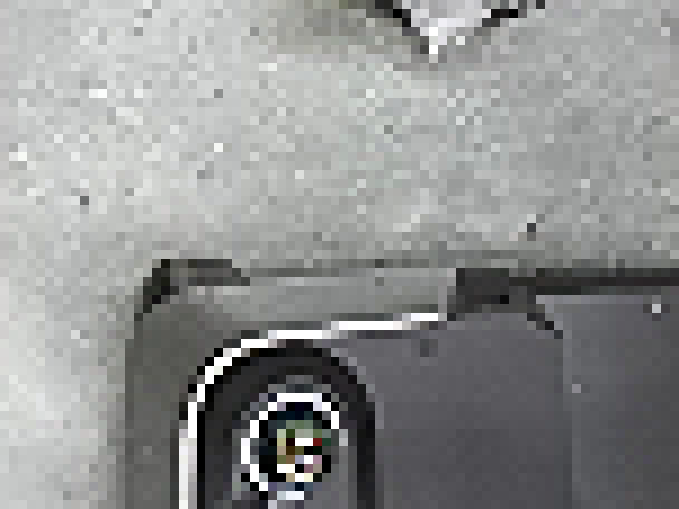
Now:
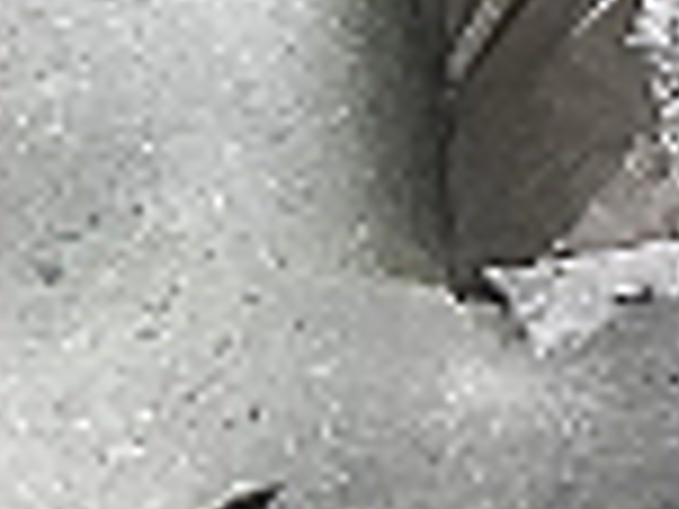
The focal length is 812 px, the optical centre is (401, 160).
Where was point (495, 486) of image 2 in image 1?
[411, 158]
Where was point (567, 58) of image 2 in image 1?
out of view
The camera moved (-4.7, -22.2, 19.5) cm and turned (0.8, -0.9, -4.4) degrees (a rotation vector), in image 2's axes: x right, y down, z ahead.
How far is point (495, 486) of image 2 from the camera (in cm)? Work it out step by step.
In image 1: (411, 158)
Lens distortion: small
With the camera's turn undone = (411, 158) rotated by (-0.8, 0.9, 4.4) degrees = (423, 171)
Disparity in y = 171 - 486 = -315 px
Pixels from centre = 171 - 160 = 11 px
Depth = (focal length × move down - pixels from centre × move ahead) / disparity = (812 × (-22.2) - 11 × 19.5) / (-315) = (-18026.4 - 214.5) / (-315) = -18240.9 / (-315) = 57.9 cm
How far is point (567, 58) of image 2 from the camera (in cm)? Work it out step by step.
In image 1: out of view, so can't triangulate
Depth by eye ≈ 38.8 cm
